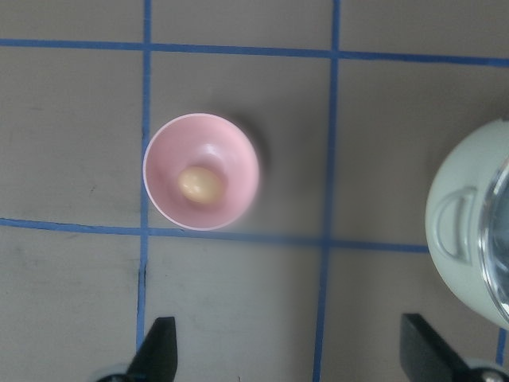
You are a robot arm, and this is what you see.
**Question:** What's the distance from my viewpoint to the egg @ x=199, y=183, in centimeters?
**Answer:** 45.1 cm

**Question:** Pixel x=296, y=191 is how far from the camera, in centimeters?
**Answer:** 48.0 cm

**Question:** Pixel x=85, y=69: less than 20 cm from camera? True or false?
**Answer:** false

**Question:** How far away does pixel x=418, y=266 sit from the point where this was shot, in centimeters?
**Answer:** 48.1 cm

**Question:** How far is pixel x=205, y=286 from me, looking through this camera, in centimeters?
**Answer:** 49.1 cm

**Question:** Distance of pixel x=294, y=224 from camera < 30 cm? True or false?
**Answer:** false

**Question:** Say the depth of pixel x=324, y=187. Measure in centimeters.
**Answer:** 47.9 cm

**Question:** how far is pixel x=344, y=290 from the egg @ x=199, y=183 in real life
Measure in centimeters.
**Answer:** 23.5 cm

